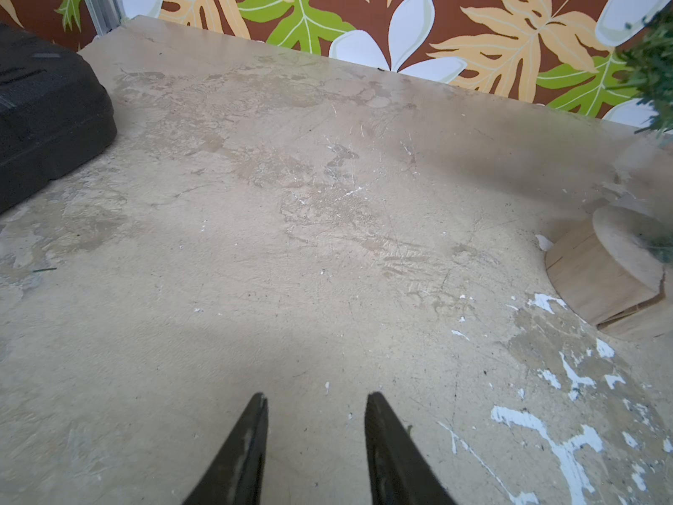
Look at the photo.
Prompt: How far off is the black case located at (14,114) from the hand's fingertips? Give it in centimetres.
Response: 26 cm.

